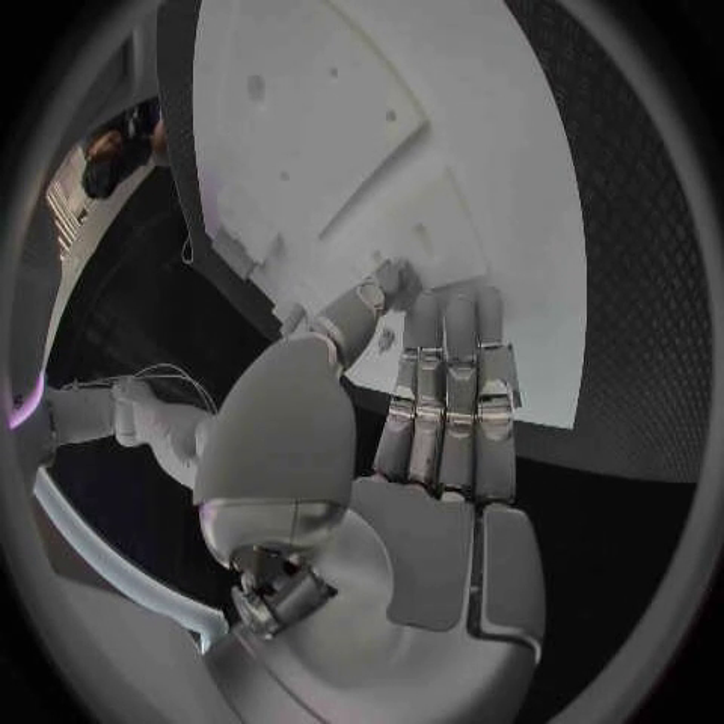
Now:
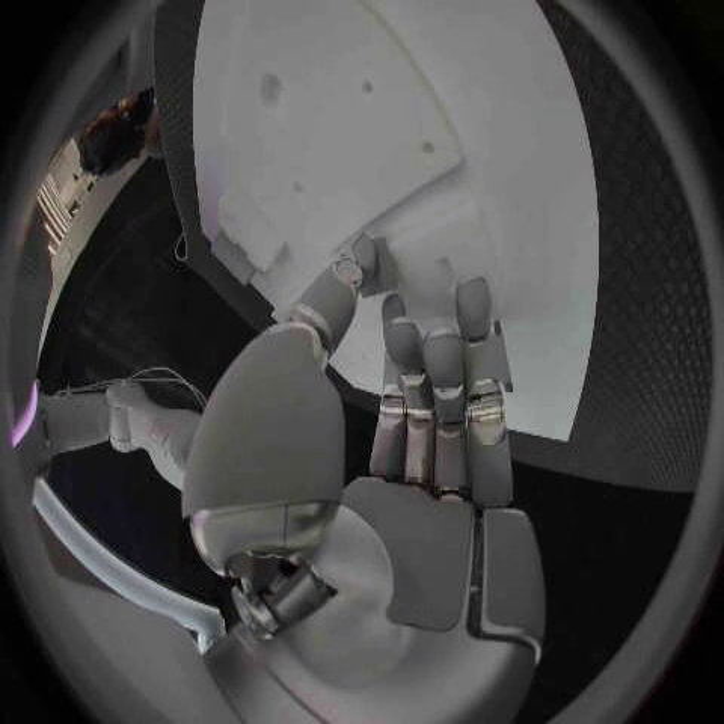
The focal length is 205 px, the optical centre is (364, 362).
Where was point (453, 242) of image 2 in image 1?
[426, 207]
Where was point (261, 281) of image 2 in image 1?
[260, 275]
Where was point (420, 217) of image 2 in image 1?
[395, 190]
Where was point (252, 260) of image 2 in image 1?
[250, 254]
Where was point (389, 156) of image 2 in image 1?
[359, 132]
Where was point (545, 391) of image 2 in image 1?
[543, 370]
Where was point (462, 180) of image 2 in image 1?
[429, 145]
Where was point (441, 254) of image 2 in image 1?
[417, 221]
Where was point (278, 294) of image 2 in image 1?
[276, 289]
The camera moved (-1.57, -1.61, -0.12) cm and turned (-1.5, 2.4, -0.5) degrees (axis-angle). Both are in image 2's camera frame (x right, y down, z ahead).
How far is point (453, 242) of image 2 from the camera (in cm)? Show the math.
Match in image 1: (426, 207)
Lens distortion: too large to triangulate
Estimated depth ~ 8.7 cm
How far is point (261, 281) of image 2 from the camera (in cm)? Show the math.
Match in image 1: (260, 275)
Lens distortion: too large to triangulate
Estimated depth ~ 26.1 cm
